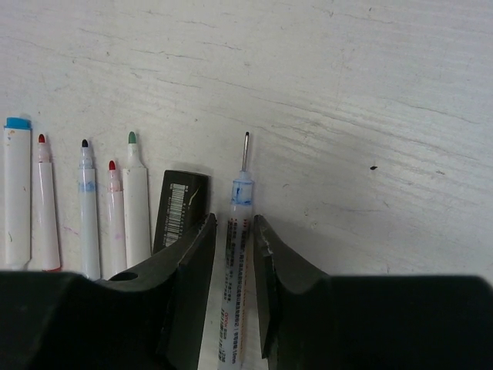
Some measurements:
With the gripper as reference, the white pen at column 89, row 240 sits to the left.
